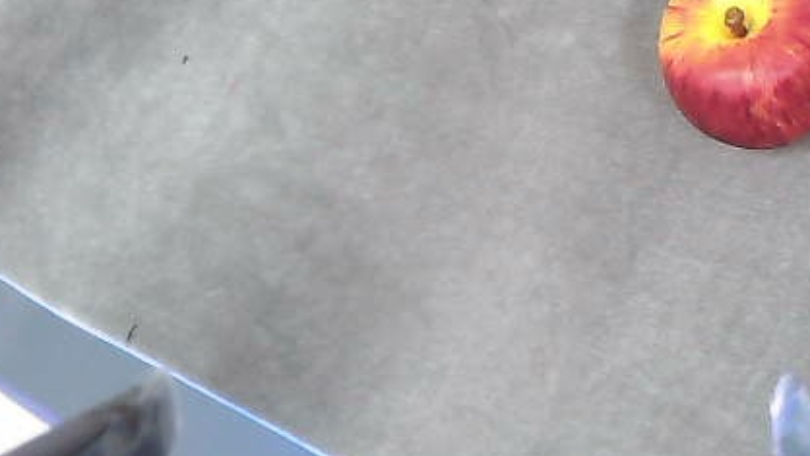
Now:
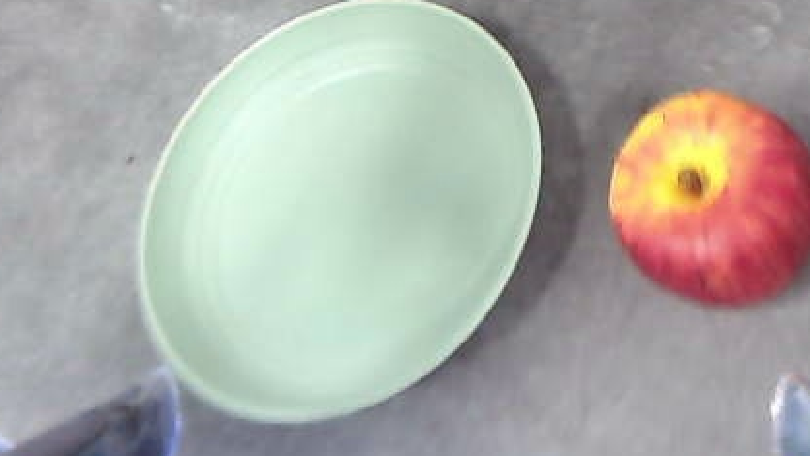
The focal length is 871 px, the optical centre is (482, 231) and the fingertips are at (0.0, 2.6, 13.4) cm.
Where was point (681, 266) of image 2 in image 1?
[727, 94]
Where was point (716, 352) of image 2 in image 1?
[753, 194]
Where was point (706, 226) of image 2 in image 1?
[752, 55]
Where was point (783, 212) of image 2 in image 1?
out of view
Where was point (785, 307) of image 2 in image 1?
out of view
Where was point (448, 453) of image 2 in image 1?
[504, 298]
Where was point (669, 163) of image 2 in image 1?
[716, 5]
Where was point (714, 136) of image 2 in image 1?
out of view
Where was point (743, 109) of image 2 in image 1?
out of view
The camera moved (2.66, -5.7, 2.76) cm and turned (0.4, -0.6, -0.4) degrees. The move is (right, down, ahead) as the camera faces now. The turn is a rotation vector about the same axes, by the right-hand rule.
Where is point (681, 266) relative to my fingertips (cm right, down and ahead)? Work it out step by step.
Match in image 1: (727, 94)
Lens distortion: small
With the camera's turn undone = (727, 94) rotated by (-0.4, 0.6, 0.4) degrees = (738, 102)
Disparity in y = 102 − 266 = -164 px
Pixels from centre = 102 − 231 = -129 px
Depth = (focal length × move down − pixels from centre × move ahead) / disparity = (871 × (-5.7) − (-129) × 2.76) / (-164) = (-4964.7 − (-356.04)) / (-164) = -4608.66 / (-164) = 28.1 cm
Right of the camera = (x − centre x) × depth / focal length = (681 − 482) × 28.1 / 871 = 6.4 cm
Down from the camera = (y − centre y) × depth / focal length = (266 − 231) × 28.1 / 871 = 1.1 cm
Offset = (right, down, depth) − fingertips = (6.4, 1.1, 28.1) − (0.0, 2.6, 13.4) = (6.4, -1.5, 14.7) cm
Between the fingers? no
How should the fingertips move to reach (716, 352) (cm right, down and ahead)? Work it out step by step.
Match in image 1: (753, 194)
Lens distortion: small
With the camera's turn undone = (753, 194) rotated by (-0.4, 0.6, 0.4) degrees = (763, 202)
Disparity in y = 202 − 352 = -150 px
Pixels from centre = 202 − 231 = -29 px
Depth = (focal length × move down − pixels from centre × move ahead) / disparity = (871 × (-5.7) − (-29) × 2.76) / (-150) = (-4964.7 − (-80.04)) / (-150) = -4884.66 / (-150) = 32.6 cm
Right of the camera = (x − centre x) × depth / focal length = (716 − 482) × 32.6 / 871 = 8.8 cm
Down from the camera = (y − centre y) × depth / focal length = (352 − 231) × 32.6 / 871 = 4.5 cm
Offset = (right, down, depth) − fingertips = (8.8, 4.5, 32.6) − (0.0, 2.6, 13.4) = (8.8, 1.9, 19.2) cm
Between the fingers? no
